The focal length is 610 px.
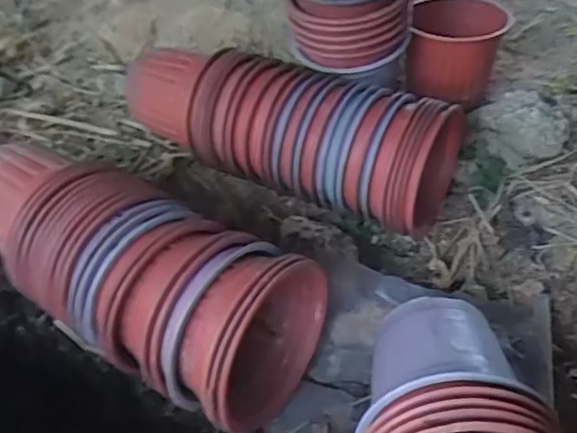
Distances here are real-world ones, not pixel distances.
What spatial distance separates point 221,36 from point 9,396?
3.008ft

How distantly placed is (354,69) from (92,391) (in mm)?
549

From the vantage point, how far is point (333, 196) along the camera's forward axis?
80.7 cm

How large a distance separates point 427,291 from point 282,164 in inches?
10.30

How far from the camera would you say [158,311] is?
1.857 feet

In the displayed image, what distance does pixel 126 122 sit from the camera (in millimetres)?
1072

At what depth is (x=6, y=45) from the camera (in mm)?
1255

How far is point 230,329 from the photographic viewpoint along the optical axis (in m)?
0.543

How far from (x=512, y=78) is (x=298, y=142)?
461 mm

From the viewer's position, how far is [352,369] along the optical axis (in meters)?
0.687

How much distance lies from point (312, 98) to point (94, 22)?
2.440 ft

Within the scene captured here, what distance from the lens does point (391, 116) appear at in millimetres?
735

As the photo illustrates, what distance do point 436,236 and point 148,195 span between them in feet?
1.268

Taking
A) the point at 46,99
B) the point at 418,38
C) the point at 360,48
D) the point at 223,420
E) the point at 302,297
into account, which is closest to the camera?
the point at 223,420

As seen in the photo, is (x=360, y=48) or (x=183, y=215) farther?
(x=360, y=48)

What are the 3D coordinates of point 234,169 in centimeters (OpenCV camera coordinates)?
(-7.8, -6.7, 87.8)

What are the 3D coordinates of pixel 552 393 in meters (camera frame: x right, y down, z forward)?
(0.284, 0.191, 0.644)

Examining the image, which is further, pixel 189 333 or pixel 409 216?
pixel 409 216

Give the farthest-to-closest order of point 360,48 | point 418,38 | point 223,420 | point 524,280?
point 418,38
point 360,48
point 524,280
point 223,420

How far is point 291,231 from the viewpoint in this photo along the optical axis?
801 mm

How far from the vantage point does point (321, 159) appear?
78.1 cm

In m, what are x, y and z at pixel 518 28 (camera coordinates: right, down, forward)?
(0.465, -0.381, 1.212)

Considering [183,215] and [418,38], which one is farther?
[418,38]
